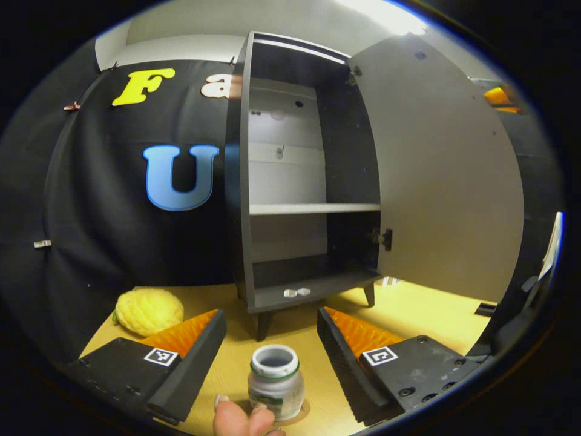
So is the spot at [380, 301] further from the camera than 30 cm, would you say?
Yes.
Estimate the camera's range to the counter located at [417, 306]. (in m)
Roughly 0.440 m.
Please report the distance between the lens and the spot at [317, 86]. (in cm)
Roughly 67.4 cm.
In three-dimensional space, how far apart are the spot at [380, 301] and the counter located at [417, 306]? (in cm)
Roughly 12.6 cm.
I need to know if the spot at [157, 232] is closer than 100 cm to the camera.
Yes.
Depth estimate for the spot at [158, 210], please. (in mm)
Roughly 610 mm.
